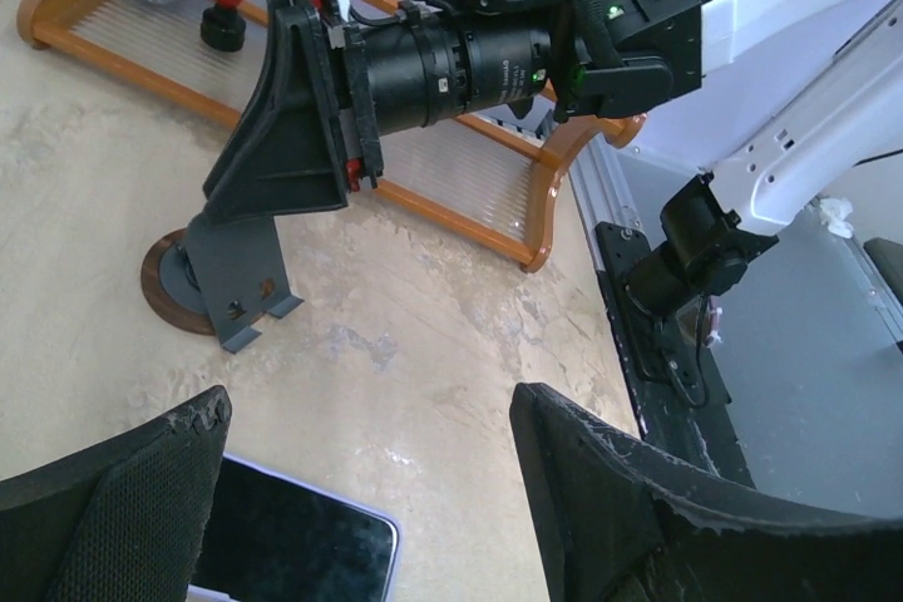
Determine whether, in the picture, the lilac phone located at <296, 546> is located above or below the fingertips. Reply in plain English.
In the picture, the lilac phone located at <296, 546> is below the fingertips.
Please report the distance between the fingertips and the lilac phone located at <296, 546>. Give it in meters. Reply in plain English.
The lilac phone located at <296, 546> lies roughly 0.213 meters from the fingertips.
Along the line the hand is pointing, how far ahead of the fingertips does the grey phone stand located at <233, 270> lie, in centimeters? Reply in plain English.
Along where the gripper points, the separation between its tips and the grey phone stand located at <233, 270> is 17.2 centimeters.
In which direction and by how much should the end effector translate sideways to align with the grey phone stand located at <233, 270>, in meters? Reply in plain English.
The sideways correction needed to align the end effector with the grey phone stand located at <233, 270> is 0.106 meters left.
